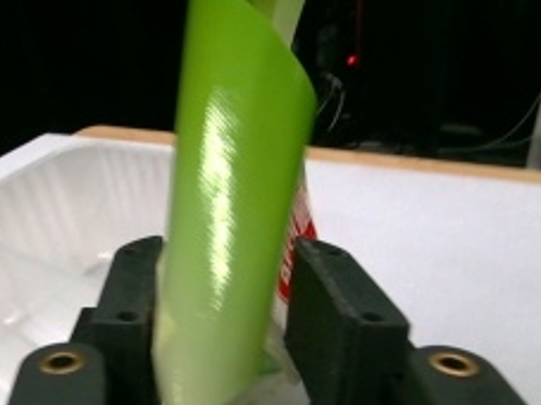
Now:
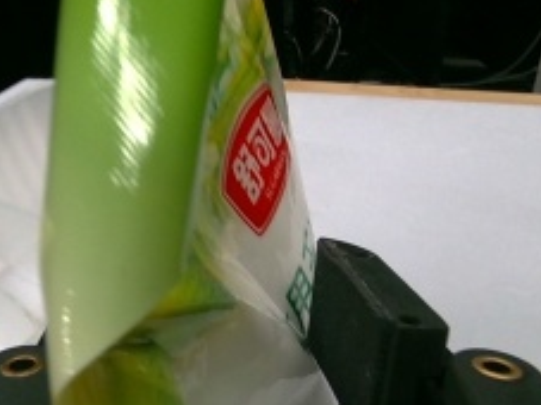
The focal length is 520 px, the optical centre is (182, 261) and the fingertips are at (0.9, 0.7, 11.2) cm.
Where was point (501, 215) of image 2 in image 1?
[495, 287]
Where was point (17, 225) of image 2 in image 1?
[38, 276]
